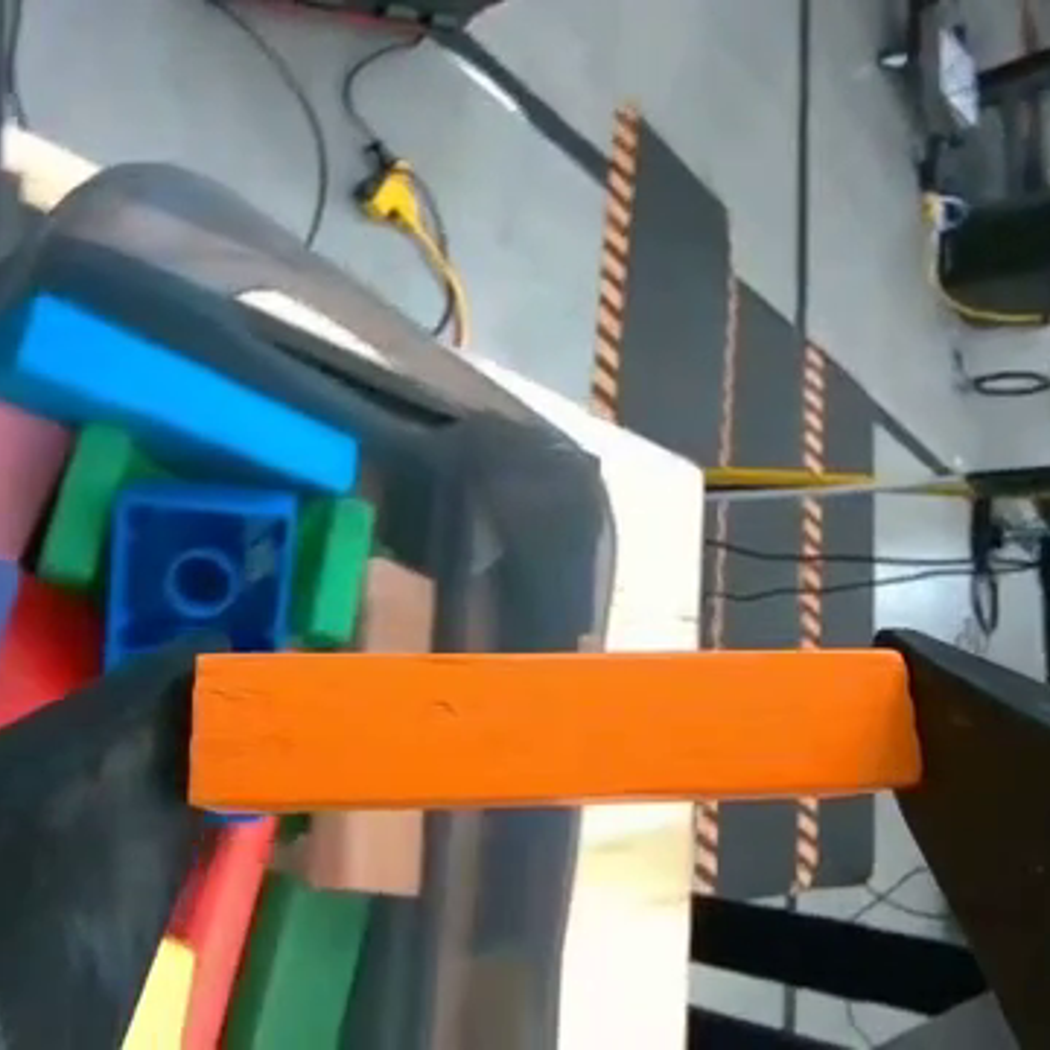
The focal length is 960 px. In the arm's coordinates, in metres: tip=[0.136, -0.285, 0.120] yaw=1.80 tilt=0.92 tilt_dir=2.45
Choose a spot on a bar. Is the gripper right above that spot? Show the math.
Bar: pixel (552, 727)
Spot straight below the gripper: (571, 680)
Gap right in the image: about -0.017 m
Gap up in the image: about -0.004 m
Image right, in the arm's axes = (cos(yaw), sin(yaw)) = (cos(1.80), sin(1.80)) = (-0.227, 0.974)
Image up, in the arm's axes = (-sin(yaw), cos(yaw)) = (-0.974, -0.227)
Move = gap right * image right + gap up * image up = -0.017 * (-0.227, 0.974) + (-0.004) * (-0.974, -0.227) = (0.008, -0.016) m
Goal = tip + move = (0.136, -0.285) + (0.008, -0.016) = (0.144, -0.301) m
Distance to move = sqrt(0.008^2 + (-0.016)^2) = 0.018 m
Lined up (within 0.02 m)? 0.018 < 0.02, so yes
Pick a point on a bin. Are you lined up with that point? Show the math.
Bin: pixel (514, 631)
Spot straight below the gripper: (571, 680)
Gap right in the image: about 0.125 m (measured in the arm's xy plane; from this camera angle, the point appears left of the landing spot)
Gap up in the image: about 0.010 m
Image right, in the arm's axes = (cos(yaw), sin(yaw)) = (cos(1.80), sin(1.80)) = (-0.227, 0.974)
Image up, in the arm's axes = (-sin(yaw), cos(yaw)) = (-0.974, -0.227)
Move = gap right * image right + gap up * image up = 0.125 * (-0.227, 0.974) + 0.010 * (-0.974, -0.227) = (-0.038, 0.119) m
Goal = tip + move = (0.136, -0.285) + (-0.038, 0.119) = (0.098, -0.166) m
Distance to move = sqrt((-0.038)^2 + 0.119^2) = 0.125 m
Lined up (within 0.02 m)? 0.125 >= 0.02, so no
